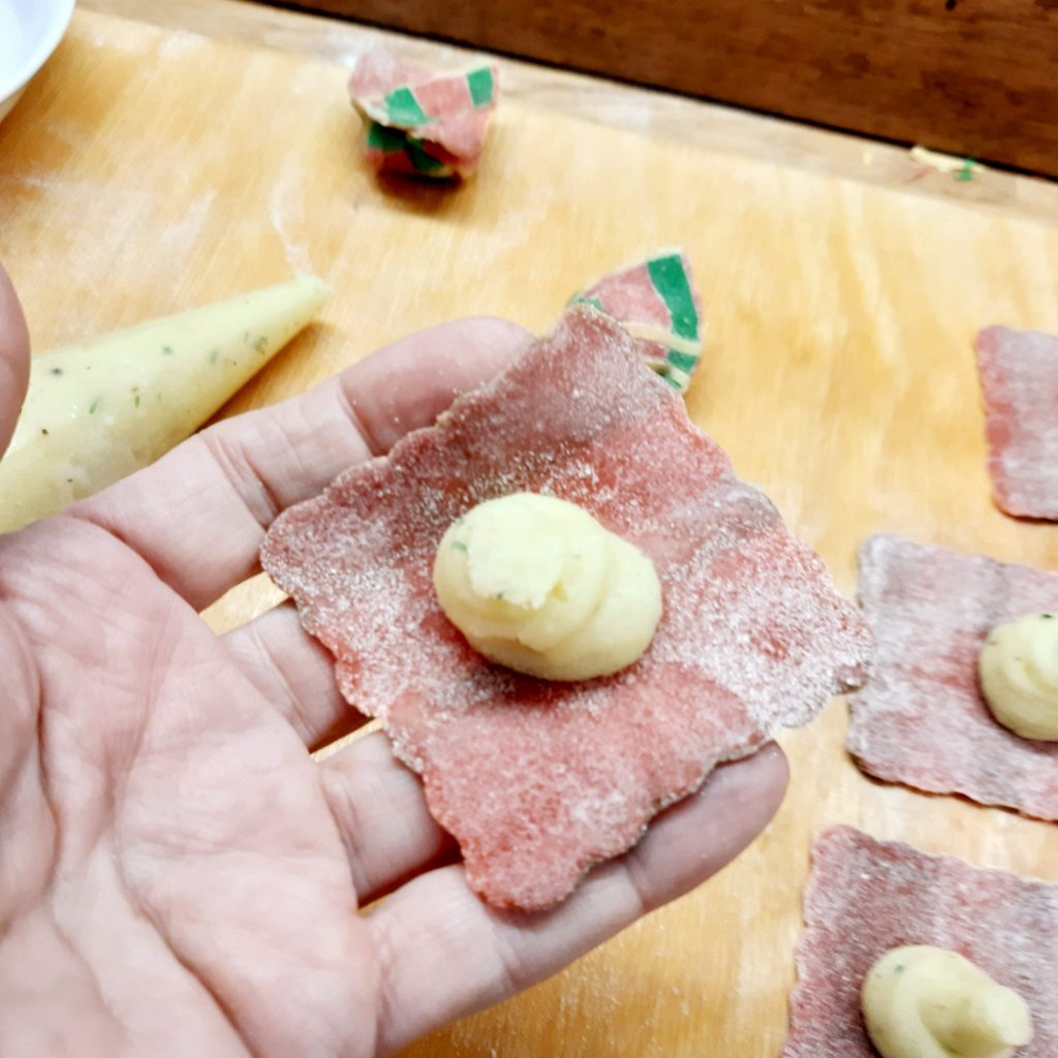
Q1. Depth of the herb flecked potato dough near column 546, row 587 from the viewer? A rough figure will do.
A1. The camera is 25 cm from the herb flecked potato dough near column 546, row 587.

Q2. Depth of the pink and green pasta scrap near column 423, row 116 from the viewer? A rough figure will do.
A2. The camera is 36 cm from the pink and green pasta scrap near column 423, row 116.

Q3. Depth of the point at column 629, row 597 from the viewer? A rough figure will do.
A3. The camera is 26 cm from the point at column 629, row 597.

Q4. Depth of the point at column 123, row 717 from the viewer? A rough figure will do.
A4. The camera is 25 cm from the point at column 123, row 717.

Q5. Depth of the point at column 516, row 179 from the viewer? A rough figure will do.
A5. The camera is 37 cm from the point at column 516, row 179.

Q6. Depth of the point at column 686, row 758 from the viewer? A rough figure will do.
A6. The camera is 25 cm from the point at column 686, row 758.

